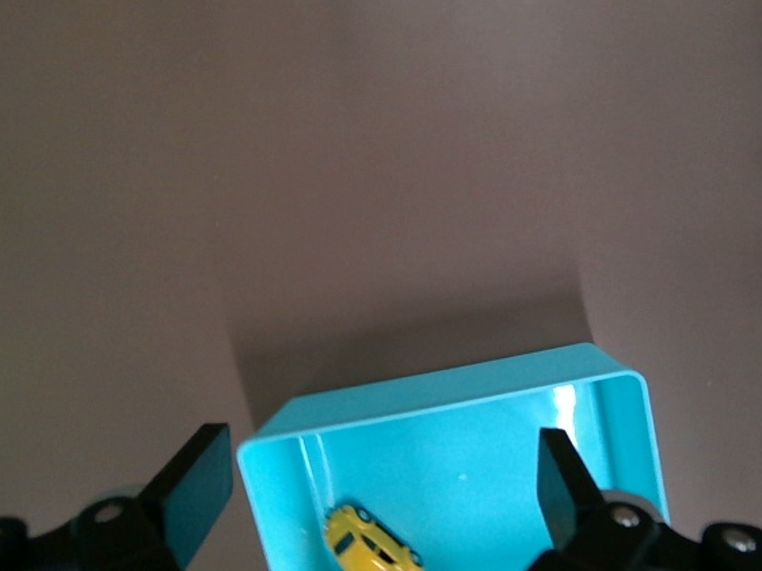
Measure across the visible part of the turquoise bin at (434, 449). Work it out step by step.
Physical size ≈ 32.0 cm
Edge pixels: (253, 513), (654, 437)
Size in pixels = √((654 - 253)² + (513 - 437)²) = 408 px
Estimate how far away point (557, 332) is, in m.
0.491
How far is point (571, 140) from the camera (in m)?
0.466
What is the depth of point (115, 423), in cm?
51.9
